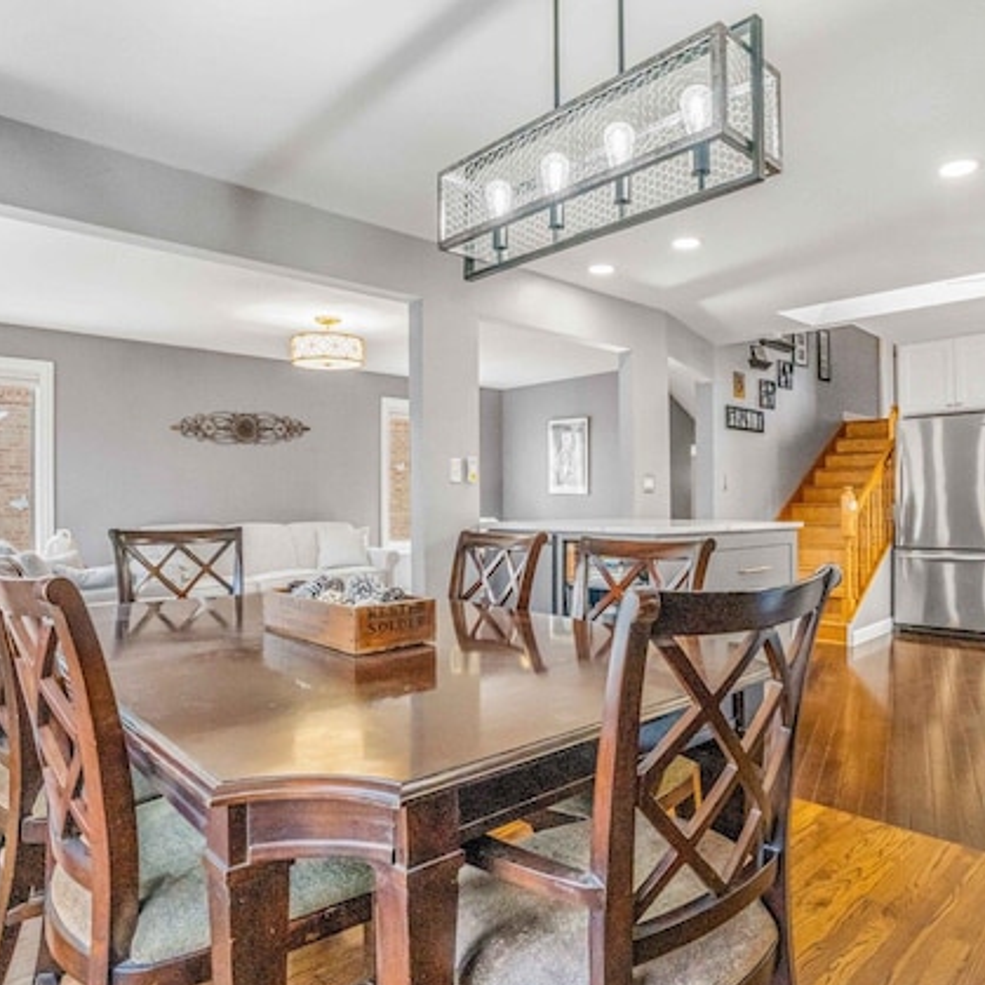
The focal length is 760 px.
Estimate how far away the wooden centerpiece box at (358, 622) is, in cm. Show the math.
Edge pixels: (263, 619), (435, 628)
Real size ~ 37.9 cm
Size in the image = sqrt((435 - 263)**2 + (628 - 619)**2) = 172 px
Depth = focal length * real size / size in the image = 760 * 37.9 / 172 = 167.5 cm
